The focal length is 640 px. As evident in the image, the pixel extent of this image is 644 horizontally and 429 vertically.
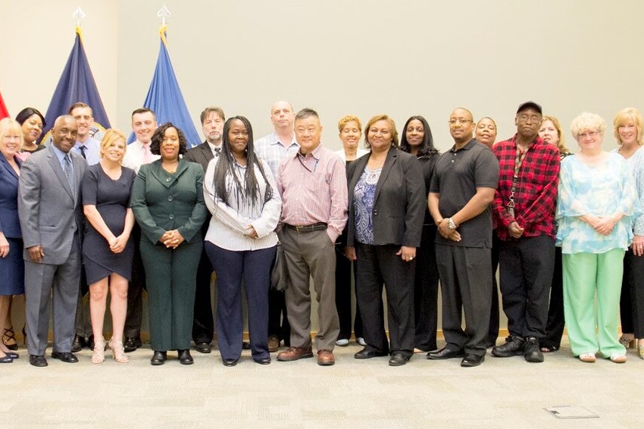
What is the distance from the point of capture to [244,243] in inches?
151

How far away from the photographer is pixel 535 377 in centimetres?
353

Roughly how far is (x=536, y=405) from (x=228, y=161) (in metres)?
2.15

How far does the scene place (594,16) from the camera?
5206mm

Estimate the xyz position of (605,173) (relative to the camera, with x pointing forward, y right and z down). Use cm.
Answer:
(398, 175, -26)

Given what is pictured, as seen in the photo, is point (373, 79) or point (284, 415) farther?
point (373, 79)

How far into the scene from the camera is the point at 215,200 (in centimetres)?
383

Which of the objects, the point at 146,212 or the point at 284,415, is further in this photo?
the point at 146,212

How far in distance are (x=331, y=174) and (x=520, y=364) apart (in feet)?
5.21

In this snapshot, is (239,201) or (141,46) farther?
(141,46)

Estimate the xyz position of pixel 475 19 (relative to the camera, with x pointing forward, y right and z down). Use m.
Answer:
(5.17, 1.24, -1.58)

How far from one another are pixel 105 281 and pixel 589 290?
2997mm

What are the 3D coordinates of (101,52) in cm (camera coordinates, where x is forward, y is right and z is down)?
(612, -213, -156)

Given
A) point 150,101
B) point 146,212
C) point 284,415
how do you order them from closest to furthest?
1. point 284,415
2. point 146,212
3. point 150,101

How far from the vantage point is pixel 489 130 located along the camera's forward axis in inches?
169

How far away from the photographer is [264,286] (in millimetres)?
3919

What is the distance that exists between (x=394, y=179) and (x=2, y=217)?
2.38 meters

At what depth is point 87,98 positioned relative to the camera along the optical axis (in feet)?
16.2

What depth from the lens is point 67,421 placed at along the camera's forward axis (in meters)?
2.63

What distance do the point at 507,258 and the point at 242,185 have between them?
1.74 meters

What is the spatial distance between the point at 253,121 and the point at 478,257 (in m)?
2.12

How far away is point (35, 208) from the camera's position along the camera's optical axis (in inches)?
149

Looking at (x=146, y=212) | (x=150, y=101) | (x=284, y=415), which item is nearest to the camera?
(x=284, y=415)
